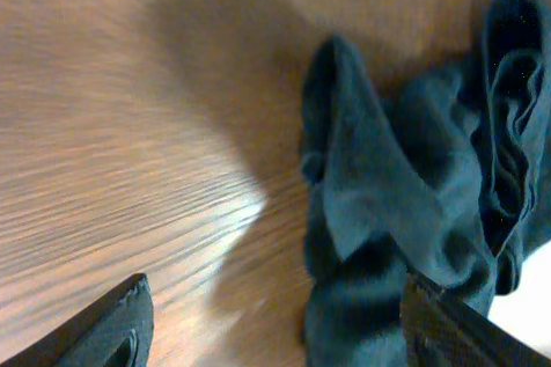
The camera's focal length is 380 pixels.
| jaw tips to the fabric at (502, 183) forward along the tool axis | 103 mm |
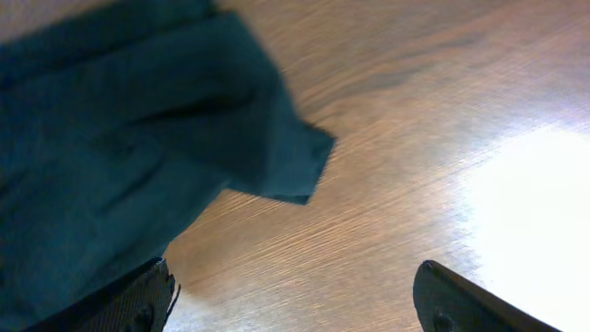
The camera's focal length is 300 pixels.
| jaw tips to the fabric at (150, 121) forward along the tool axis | 164 mm |
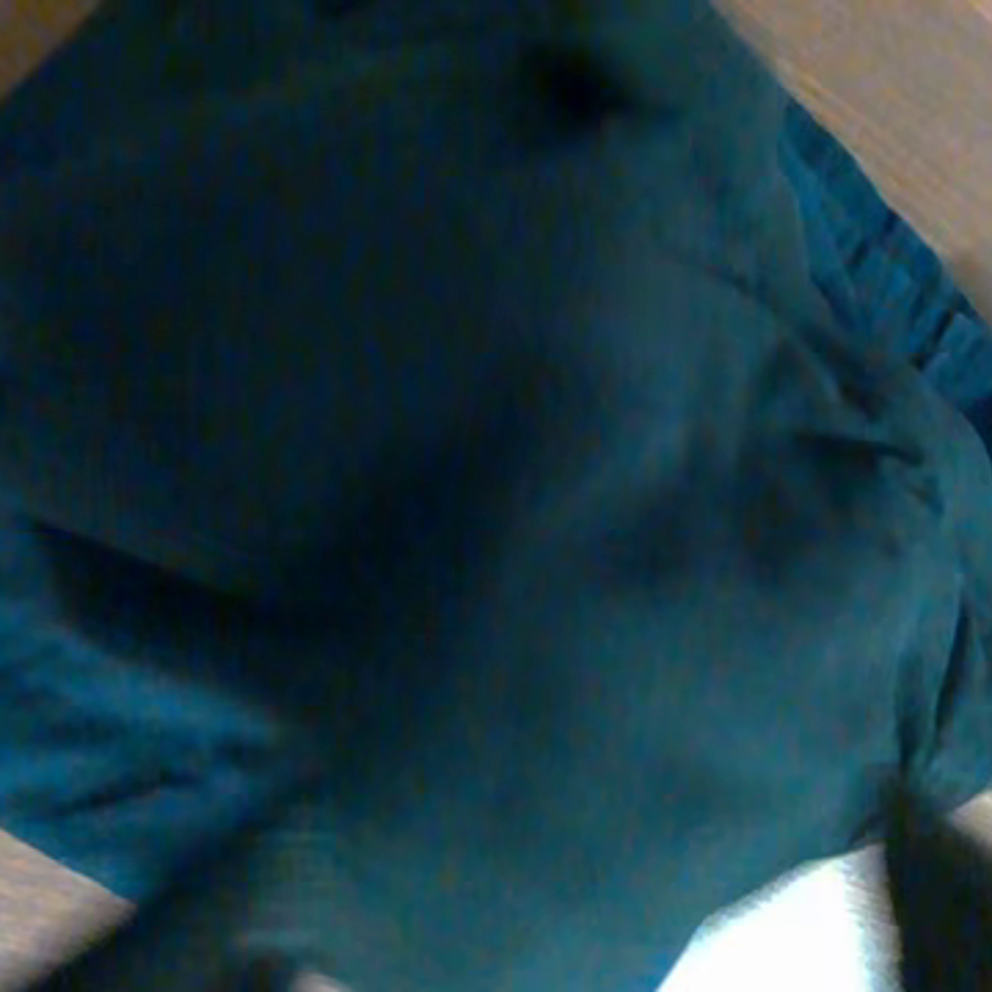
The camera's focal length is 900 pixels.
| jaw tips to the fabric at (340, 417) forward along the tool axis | 117 mm |
